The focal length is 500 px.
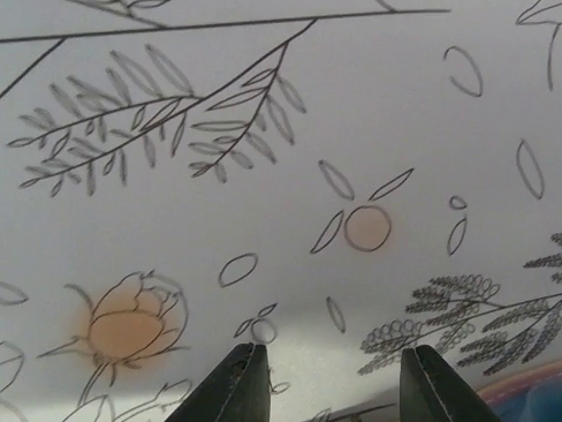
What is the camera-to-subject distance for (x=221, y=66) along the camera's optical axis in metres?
0.083

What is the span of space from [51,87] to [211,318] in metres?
0.049

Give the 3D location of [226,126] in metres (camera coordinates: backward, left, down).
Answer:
(-0.086, 0.009, -0.015)

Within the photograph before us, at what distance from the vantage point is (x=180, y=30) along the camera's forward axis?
0.266ft

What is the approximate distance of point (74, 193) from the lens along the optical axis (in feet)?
0.285

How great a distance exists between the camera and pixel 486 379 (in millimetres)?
108

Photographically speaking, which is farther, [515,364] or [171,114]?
[515,364]

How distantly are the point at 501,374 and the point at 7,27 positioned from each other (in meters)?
0.115

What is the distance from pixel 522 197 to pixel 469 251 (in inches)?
0.60

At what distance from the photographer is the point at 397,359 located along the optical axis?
10.4 centimetres

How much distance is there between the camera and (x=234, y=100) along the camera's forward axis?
0.279 feet

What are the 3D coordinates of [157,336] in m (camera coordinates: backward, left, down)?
(-0.096, 0.023, 0.023)

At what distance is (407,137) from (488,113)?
17 mm

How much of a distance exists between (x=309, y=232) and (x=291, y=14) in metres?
0.039

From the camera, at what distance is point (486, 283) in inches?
3.97

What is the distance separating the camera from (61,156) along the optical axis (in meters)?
0.085

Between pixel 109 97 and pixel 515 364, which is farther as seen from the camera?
pixel 515 364

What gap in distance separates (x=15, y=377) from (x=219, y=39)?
7.1 cm

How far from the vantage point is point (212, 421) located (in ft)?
0.216

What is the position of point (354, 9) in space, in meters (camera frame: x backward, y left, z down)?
(-0.083, -0.012, -0.034)

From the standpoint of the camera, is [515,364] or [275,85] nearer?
[275,85]
